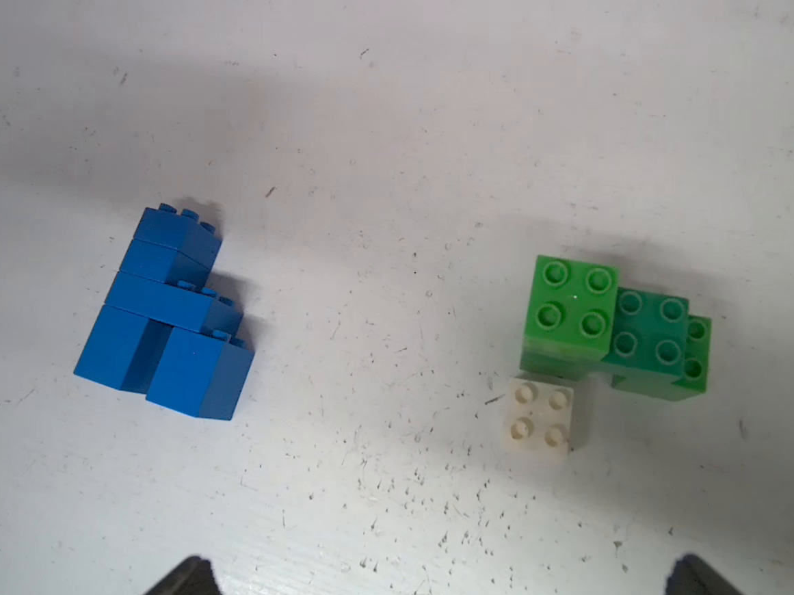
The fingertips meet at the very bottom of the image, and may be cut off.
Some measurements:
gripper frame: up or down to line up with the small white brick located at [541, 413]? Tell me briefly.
You'd move down.
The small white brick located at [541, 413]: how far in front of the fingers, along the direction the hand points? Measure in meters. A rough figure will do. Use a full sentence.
The approach depth from the fingertips to the small white brick located at [541, 413] is about 0.12 meters.
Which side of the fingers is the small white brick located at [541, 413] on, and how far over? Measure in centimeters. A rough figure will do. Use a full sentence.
Relative to the jaws, the side-to-side position of the small white brick located at [541, 413] is 5 centimeters to the right.
